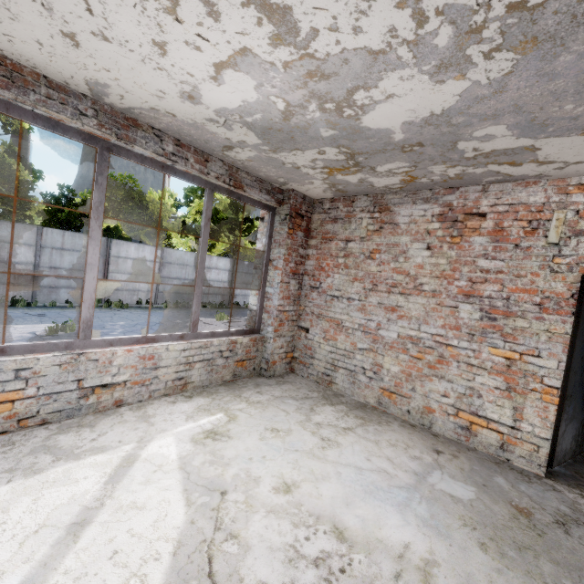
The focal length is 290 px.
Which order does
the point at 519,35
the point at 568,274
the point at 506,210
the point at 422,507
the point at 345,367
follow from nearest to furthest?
the point at 519,35 → the point at 422,507 → the point at 568,274 → the point at 506,210 → the point at 345,367

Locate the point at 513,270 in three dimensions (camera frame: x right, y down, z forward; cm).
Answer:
(256, -25, 338)

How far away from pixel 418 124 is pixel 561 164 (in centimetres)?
161

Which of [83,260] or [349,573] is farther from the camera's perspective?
[83,260]

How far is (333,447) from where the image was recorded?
3148 mm

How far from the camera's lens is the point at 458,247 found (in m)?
3.75

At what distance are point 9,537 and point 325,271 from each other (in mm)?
4382

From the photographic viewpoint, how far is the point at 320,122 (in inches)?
106

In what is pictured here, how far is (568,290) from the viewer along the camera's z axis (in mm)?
3072

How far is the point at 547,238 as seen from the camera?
3197mm

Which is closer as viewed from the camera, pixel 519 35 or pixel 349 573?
pixel 519 35

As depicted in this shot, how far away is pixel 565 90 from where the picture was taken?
6.27ft

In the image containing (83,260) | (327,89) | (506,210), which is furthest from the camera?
(83,260)

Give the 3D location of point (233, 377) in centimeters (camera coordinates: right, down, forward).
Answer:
(-93, 135, 463)

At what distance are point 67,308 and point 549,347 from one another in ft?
57.4

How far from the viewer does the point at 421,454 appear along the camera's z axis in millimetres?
3236

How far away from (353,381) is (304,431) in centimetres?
146

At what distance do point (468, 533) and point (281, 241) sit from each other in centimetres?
409

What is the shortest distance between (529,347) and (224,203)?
73.7ft

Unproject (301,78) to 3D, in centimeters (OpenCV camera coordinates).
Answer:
(7, -156, 214)

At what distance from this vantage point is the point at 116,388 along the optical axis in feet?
10.9

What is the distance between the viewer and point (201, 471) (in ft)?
8.25
